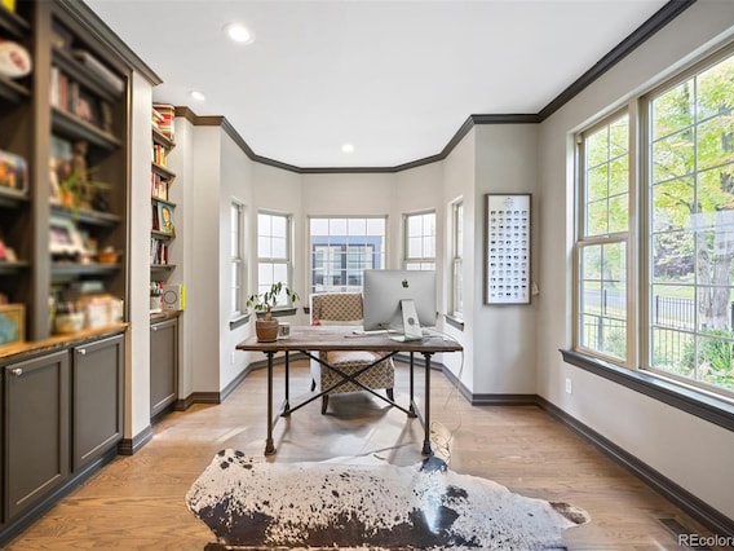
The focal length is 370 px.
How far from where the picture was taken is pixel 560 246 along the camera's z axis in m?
3.08

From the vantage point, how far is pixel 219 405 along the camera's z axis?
3270 mm

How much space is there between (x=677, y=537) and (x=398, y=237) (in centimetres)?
374

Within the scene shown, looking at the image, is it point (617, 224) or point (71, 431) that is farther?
point (617, 224)

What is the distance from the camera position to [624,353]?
8.23ft

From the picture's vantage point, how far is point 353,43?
7.34 feet

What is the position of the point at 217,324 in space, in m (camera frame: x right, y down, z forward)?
(-1.37, 0.44, 3.30)

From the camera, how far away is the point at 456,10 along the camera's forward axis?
1.99m

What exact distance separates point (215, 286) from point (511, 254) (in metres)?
2.70

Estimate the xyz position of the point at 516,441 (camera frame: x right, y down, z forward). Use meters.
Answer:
(1.06, 1.19, 2.69)

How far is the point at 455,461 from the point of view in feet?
7.84

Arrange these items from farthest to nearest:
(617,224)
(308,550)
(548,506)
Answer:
(617,224)
(548,506)
(308,550)

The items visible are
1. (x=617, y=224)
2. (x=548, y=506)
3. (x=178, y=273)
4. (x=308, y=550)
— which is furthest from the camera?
(x=178, y=273)

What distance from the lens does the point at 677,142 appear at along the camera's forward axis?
2.15 meters

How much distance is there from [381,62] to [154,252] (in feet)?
7.32

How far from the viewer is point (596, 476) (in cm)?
226

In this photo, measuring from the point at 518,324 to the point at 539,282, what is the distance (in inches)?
16.1

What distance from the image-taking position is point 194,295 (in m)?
3.26

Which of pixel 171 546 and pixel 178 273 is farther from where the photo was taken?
pixel 178 273

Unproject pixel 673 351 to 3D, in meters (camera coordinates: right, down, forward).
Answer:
(1.73, 0.43, 2.18)

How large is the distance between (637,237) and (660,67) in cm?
94

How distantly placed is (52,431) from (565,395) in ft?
11.0

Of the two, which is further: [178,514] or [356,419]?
[356,419]
